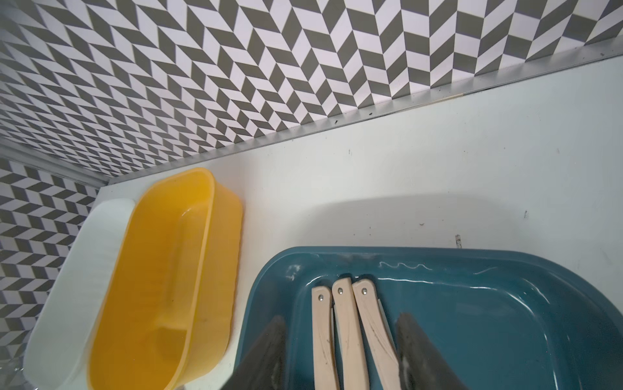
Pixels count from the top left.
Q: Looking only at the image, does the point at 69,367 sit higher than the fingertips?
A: No.
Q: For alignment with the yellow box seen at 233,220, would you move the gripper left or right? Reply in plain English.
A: Left, that's it.
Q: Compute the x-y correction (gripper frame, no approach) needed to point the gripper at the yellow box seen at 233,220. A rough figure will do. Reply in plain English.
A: Go 120 mm left and 66 mm down.
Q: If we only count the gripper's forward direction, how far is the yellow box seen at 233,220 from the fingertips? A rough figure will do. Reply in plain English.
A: It's 187 mm.
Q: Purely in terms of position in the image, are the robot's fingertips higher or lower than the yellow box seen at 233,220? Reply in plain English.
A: The robot's fingertips are lower in the image.
